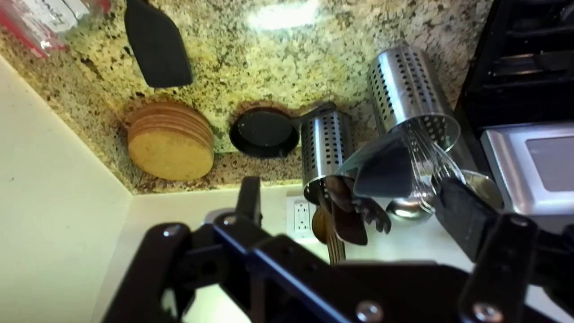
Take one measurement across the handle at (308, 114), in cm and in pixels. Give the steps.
True span ~ 9.9 cm
Endpoints: (292, 121), (335, 104)
Span in the image = sqrt((335 - 292)**2 + (121 - 104)**2) = 46 px
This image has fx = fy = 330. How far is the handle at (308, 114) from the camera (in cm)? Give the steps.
Distance = focal length * true span / span in the image = 330 * 9.9 / 46 = 71.0 cm
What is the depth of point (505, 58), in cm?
62.1
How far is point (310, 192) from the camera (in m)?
0.659
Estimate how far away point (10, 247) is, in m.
0.497
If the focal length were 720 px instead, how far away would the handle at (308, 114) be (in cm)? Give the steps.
Distance = focal length * true span / span in the image = 720 * 9.9 / 46 = 155.0 cm
